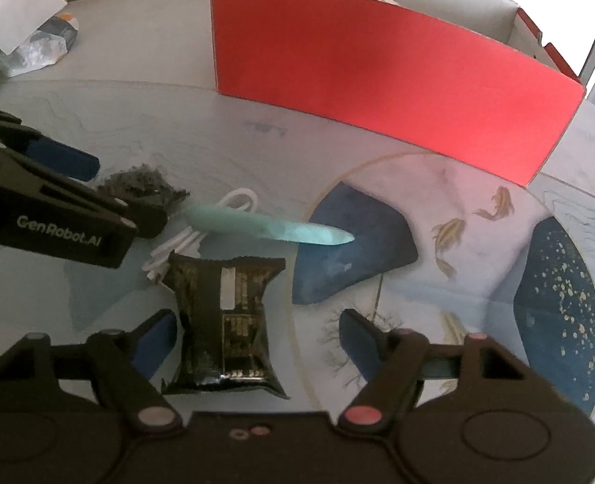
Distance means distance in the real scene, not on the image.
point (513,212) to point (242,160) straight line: 20.9 cm.
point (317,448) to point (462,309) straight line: 16.6 cm.
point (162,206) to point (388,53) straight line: 17.3 cm.
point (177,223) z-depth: 20.0 cm.
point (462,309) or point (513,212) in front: Point (462,309).
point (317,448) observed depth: 5.0 cm.
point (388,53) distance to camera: 20.2 cm.
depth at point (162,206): 18.4 cm.
